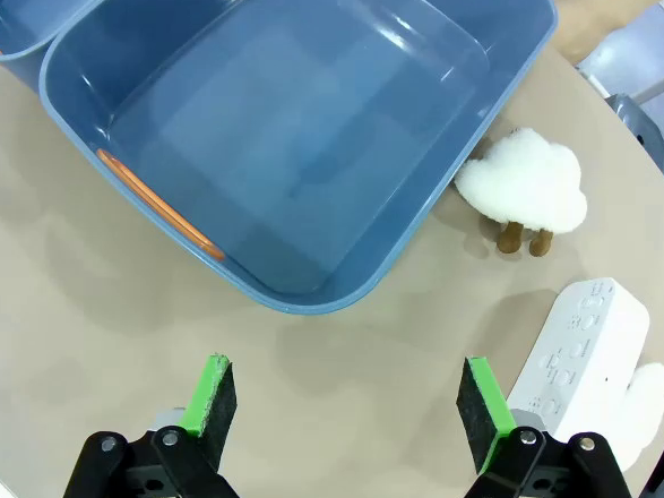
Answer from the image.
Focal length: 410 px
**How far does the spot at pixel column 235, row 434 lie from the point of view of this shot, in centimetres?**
Approximately 23.7 centimetres.

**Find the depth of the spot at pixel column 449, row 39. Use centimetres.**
Estimated at 29.5 centimetres.

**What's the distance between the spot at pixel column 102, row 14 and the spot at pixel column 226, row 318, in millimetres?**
My estimate is 196 millimetres.

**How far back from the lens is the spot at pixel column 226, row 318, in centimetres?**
Close to 24.6 centimetres.

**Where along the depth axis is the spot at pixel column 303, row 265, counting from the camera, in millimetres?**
The depth is 254 millimetres.

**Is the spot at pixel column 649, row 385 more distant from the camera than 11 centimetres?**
Yes

